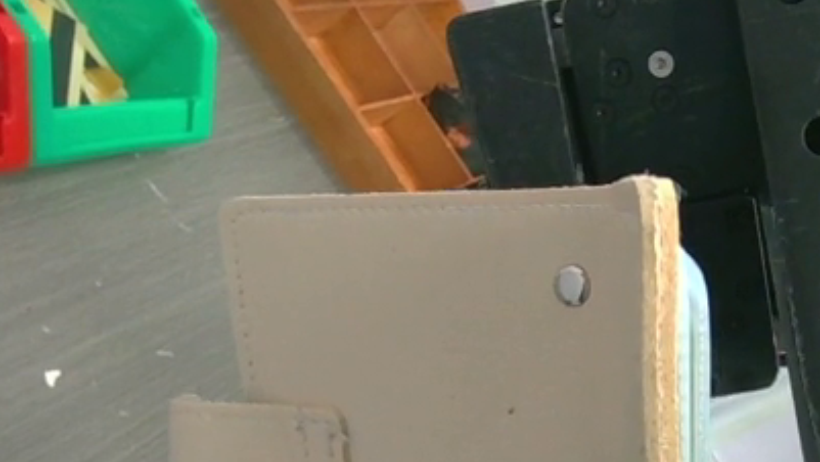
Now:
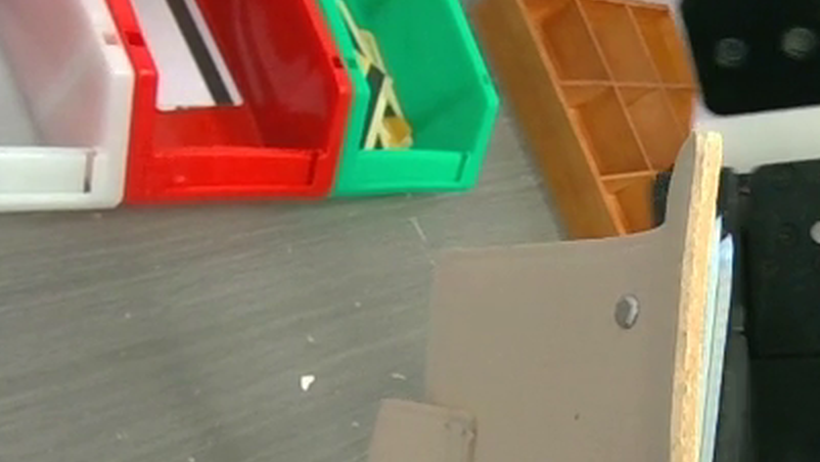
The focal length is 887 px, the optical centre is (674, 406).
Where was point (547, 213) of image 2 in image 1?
[307, 156]
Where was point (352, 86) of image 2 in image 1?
[25, 34]
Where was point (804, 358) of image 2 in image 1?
hidden
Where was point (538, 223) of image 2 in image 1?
[301, 168]
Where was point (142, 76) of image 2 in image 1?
out of view
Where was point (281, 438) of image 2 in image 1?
[33, 443]
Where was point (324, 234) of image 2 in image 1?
[38, 210]
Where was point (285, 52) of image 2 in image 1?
out of view
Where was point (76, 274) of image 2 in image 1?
out of view
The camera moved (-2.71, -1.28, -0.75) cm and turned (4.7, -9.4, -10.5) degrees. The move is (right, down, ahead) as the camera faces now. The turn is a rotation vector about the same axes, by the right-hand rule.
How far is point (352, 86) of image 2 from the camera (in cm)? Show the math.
Same point in image 1: (25, 34)
Lens distortion: too large to triangulate
Estimated depth ≈ 49.3 cm
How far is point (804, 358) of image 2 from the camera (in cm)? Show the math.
Same point in image 1: hidden, so can't triangulate
Estimated depth ≈ 23.0 cm
